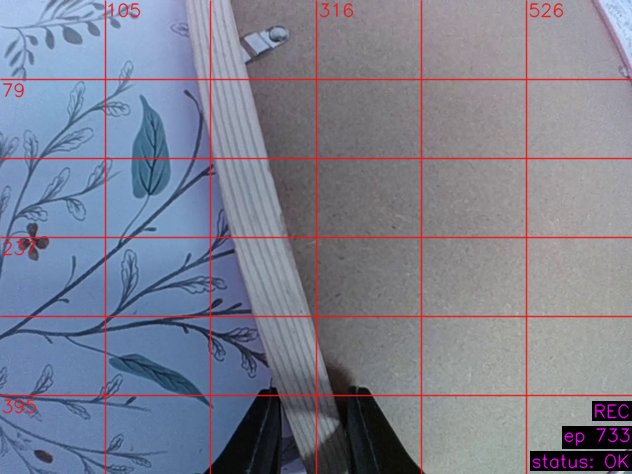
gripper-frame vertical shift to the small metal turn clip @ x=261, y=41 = 102 millimetres up
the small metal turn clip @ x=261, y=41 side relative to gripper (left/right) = left
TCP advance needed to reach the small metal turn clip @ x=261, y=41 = 60 millimetres
